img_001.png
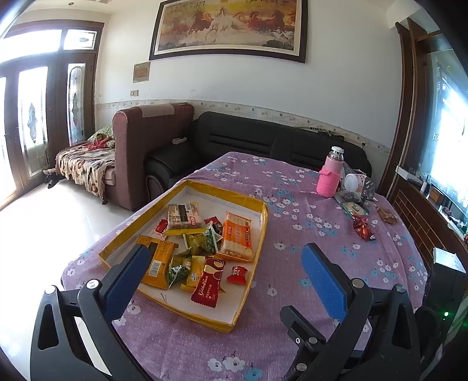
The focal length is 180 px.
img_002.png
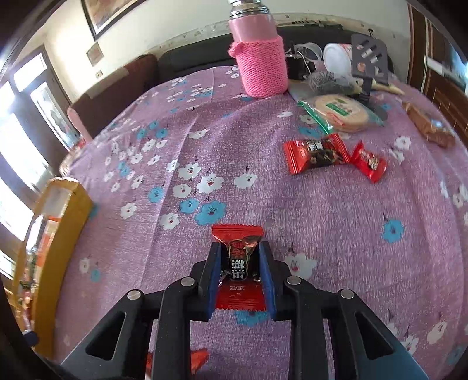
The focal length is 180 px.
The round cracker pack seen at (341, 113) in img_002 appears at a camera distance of 174 millimeters.
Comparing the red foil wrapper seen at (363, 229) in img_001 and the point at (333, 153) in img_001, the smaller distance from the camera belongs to the red foil wrapper seen at (363, 229) in img_001.
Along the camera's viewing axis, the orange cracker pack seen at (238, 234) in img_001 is 344 millimeters out.
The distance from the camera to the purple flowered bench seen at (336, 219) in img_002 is 124 millimeters.
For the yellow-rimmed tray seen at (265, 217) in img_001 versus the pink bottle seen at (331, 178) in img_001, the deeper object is the pink bottle.
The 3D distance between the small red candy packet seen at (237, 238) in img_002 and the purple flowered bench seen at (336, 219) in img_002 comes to 77 millimeters.
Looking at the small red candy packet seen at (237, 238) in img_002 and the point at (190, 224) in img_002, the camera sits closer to the small red candy packet seen at (237, 238) in img_002.
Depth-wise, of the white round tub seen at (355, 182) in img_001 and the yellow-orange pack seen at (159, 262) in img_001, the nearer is the yellow-orange pack.
